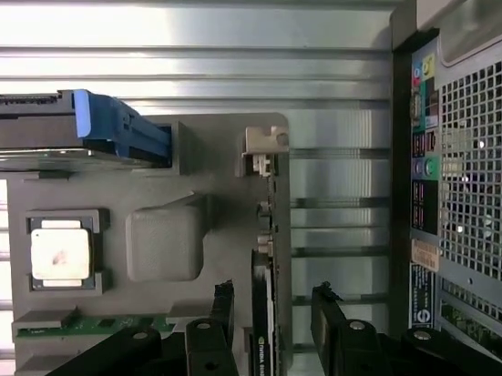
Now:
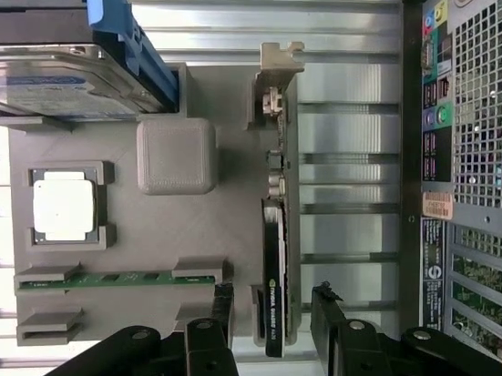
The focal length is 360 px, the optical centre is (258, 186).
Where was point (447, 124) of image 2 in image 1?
[434, 178]
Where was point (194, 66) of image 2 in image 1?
[189, 114]
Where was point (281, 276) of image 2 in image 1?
[270, 334]
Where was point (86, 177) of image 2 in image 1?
[82, 226]
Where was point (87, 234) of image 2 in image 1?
[83, 281]
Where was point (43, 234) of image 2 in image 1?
[40, 281]
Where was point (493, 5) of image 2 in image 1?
[475, 74]
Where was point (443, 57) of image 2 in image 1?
[430, 112]
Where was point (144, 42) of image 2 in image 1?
[134, 124]
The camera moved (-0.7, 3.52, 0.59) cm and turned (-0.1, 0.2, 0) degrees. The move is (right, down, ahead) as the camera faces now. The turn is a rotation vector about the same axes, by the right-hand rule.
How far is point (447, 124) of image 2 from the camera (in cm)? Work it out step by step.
Same point in image 1: (434, 178)
Lens distortion: small
Corrected for the turn = (434, 178) rotated by (0.1, -0.2, 0) degrees = (432, 177)
Parallax in y = 177 - 124 = 53 px
Pixels from centre = 177 - 186 = -9 px
Depth = (focal length * move down - pixels from centre * move ahead) / parallax = (360 * 3.52 - (-9) * 0.59) / 53 = (1267.2 - (-5.31)) / 53 = 1272.51 / 53 = 24.0 cm
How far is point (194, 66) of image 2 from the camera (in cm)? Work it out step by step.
Same point in image 1: (189, 114)
Lens distortion: small
Corrected for the turn = (189, 114) rotated by (0.1, -0.2, 0) degrees = (188, 113)
Parallax in y = 113 - 66 = 47 px
Pixels from centre = 113 - 186 = -73 px
Depth = (focal length * move down - pixels from centre * move ahead) / parallax = (360 * 3.52 - (-73) * 0.59) / 47 = (1267.2 - (-43.07)) / 47 = 1310.27 / 47 = 27.9 cm
